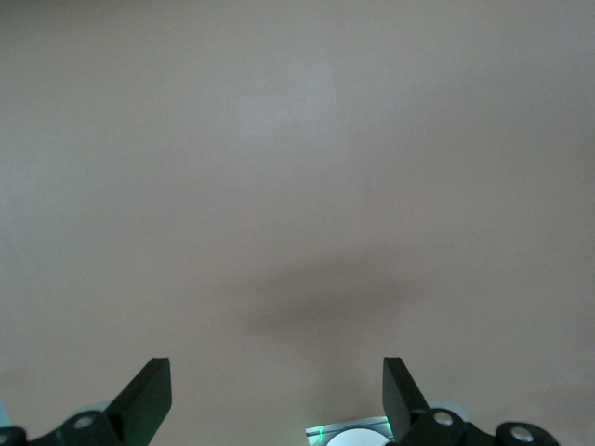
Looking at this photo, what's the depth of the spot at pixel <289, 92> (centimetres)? About 58.2 centimetres
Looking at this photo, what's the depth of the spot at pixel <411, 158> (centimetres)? About 59.2 centimetres
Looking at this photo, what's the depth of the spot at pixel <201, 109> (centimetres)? About 59.1 centimetres
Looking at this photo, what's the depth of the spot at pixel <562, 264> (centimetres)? About 61.2 centimetres
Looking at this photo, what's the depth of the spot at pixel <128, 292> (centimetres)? About 65.4 centimetres
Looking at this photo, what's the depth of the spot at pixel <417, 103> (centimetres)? About 57.7 centimetres
